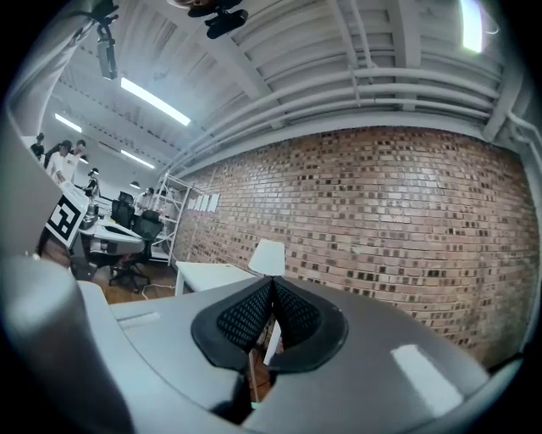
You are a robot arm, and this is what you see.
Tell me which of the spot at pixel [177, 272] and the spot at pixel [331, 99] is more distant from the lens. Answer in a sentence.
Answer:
Between the spot at pixel [177, 272] and the spot at pixel [331, 99], the greater distance from the camera belongs to the spot at pixel [177, 272].
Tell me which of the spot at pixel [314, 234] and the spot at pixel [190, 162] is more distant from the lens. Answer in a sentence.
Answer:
Between the spot at pixel [314, 234] and the spot at pixel [190, 162], the greater distance from the camera belongs to the spot at pixel [190, 162].
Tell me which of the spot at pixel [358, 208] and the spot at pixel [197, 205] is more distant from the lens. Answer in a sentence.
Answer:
Between the spot at pixel [358, 208] and the spot at pixel [197, 205], the greater distance from the camera belongs to the spot at pixel [197, 205].
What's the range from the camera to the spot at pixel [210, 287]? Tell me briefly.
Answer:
The spot at pixel [210, 287] sits 69.5 cm from the camera.
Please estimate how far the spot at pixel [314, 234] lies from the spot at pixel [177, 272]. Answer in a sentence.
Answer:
The spot at pixel [314, 234] and the spot at pixel [177, 272] are 256.2 cm apart.
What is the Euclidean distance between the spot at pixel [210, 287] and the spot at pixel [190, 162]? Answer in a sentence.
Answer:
distance from the spot at pixel [210, 287] to the spot at pixel [190, 162] is roughly 379.9 cm
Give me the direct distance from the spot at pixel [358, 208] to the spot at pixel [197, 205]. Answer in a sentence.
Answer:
The 3D distance between the spot at pixel [358, 208] and the spot at pixel [197, 205] comes to 244.5 cm.
